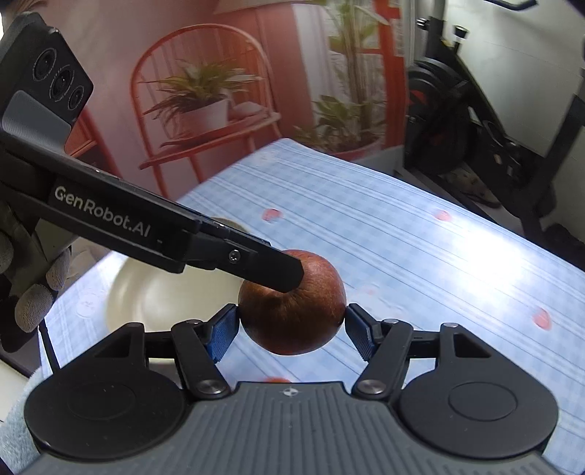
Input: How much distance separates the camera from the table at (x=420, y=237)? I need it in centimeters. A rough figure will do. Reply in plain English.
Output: 28 centimetres or so.
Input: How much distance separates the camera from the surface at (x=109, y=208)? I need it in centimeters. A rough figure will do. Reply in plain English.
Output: 7 centimetres or so.
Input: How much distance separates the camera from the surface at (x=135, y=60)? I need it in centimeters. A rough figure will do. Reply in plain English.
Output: 53 centimetres or so.
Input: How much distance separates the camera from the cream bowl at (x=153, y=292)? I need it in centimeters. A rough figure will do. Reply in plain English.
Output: 29 centimetres or so.
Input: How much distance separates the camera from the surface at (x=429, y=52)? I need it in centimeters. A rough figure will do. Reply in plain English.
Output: 72 centimetres or so.
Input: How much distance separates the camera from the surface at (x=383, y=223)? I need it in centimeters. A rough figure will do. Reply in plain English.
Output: 31 centimetres or so.
